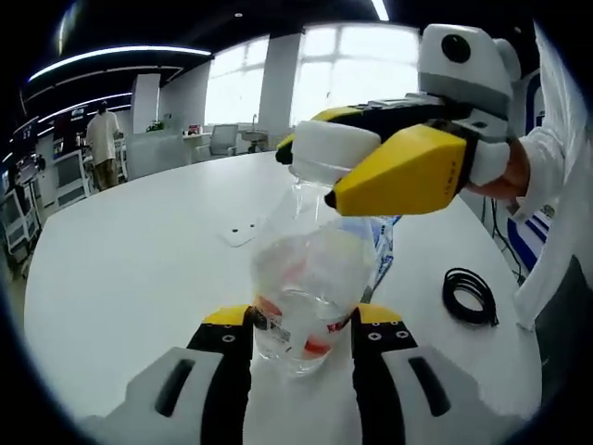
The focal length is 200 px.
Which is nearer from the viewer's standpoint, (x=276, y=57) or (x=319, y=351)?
(x=319, y=351)

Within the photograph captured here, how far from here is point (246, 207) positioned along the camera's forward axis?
40.4 cm

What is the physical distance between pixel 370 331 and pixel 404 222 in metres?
0.413

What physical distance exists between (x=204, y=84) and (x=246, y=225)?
188.45 inches

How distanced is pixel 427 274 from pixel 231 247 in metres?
0.312

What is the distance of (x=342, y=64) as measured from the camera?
1.988 meters

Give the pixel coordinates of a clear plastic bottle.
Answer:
[307,269]

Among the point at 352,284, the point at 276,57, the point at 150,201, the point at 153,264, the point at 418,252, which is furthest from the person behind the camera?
the point at 276,57

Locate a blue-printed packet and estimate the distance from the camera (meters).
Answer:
(382, 248), 0.291 meters

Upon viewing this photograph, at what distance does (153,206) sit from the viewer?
0.357m

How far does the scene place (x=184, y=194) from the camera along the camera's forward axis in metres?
0.435

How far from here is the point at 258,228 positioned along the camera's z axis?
33.5cm

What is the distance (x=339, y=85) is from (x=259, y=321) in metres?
2.824

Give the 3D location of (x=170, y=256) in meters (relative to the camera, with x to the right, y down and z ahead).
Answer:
(-0.191, 0.052, 0.233)

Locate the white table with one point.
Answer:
(130,259)

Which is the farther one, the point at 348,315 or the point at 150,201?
the point at 150,201

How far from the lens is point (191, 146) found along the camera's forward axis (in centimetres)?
265.4

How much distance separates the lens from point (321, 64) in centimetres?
212.0

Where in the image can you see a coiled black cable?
(471, 297)

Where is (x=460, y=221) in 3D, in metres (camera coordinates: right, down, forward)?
(0.537, 0.002, 0.502)

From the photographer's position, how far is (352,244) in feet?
0.248
